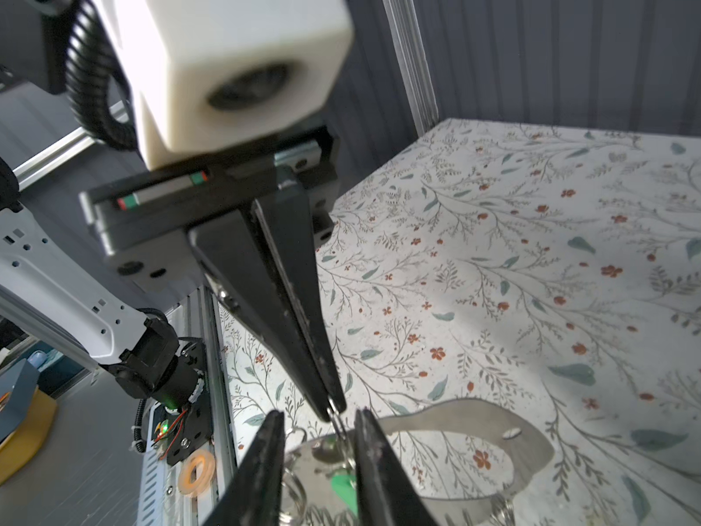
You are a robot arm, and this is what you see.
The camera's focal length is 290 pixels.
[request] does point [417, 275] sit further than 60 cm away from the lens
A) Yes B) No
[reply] B
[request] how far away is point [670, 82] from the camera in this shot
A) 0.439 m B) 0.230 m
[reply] A
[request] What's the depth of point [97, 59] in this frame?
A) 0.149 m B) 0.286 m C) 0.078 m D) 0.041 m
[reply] C
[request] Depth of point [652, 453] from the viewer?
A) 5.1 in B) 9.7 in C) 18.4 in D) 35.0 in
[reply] B
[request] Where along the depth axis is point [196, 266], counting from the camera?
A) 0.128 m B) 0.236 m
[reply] A
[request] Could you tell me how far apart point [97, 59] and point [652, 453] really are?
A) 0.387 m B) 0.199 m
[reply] A
